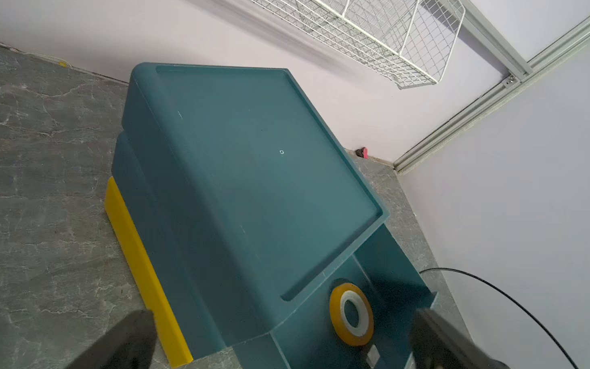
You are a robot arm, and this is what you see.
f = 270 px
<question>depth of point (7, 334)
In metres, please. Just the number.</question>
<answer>0.243</answer>
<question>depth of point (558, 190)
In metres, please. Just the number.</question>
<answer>0.655</answer>
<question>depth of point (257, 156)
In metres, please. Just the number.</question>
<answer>0.227</answer>
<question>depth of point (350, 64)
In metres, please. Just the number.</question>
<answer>0.584</answer>
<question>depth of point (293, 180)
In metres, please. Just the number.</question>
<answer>0.238</answer>
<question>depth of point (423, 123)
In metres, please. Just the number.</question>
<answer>0.824</answer>
